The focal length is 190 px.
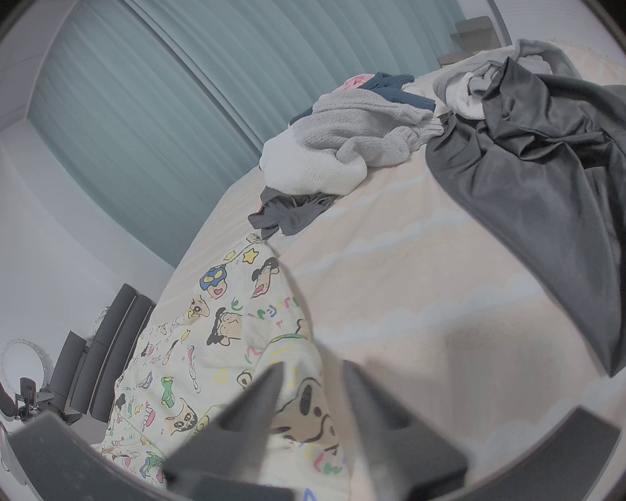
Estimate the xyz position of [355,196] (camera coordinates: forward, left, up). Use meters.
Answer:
(0.235, -0.054, 0.068)

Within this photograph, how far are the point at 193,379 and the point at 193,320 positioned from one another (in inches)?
3.49

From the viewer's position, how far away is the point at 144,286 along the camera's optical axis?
1.480 meters

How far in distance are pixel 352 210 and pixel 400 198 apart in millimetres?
56

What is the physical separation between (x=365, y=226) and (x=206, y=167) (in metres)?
1.491

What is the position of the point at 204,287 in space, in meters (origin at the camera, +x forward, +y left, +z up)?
(0.219, 0.139, -0.046)

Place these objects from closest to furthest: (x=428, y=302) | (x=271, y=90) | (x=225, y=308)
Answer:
1. (x=428, y=302)
2. (x=225, y=308)
3. (x=271, y=90)

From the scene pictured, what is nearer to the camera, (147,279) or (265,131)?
(265,131)

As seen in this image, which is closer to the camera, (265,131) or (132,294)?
(265,131)

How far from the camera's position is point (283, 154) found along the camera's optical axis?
0.242 m

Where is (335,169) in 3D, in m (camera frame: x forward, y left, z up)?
(0.220, -0.027, 0.097)

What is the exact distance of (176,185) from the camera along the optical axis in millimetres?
1317

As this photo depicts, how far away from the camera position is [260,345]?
0.131 meters

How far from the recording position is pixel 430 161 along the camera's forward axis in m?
0.192

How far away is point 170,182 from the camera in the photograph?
1290mm

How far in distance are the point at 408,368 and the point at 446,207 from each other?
13.4cm

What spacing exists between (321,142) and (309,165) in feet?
0.110

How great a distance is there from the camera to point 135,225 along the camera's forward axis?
1445mm

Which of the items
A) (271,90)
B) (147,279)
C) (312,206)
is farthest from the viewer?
(147,279)

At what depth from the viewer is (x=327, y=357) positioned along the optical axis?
0.119 m

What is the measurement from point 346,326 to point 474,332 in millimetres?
82

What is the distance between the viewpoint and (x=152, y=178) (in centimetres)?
123.2

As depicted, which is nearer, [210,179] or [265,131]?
[265,131]
